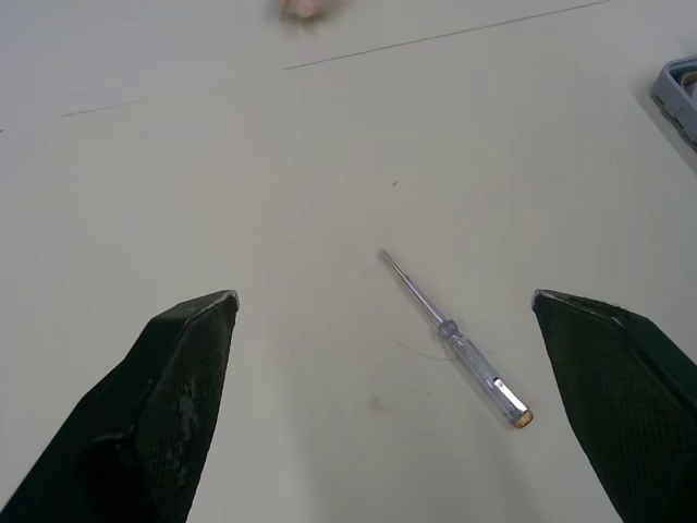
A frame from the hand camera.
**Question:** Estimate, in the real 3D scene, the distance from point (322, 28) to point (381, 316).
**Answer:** approximately 276 mm

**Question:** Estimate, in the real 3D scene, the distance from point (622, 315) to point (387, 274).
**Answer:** approximately 201 mm

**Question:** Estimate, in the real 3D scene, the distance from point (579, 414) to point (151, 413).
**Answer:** approximately 77 mm

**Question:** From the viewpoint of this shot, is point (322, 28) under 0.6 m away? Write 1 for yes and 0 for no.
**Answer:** 1

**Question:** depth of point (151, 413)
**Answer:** approximately 59 mm

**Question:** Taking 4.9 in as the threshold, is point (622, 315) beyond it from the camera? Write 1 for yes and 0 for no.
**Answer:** 0

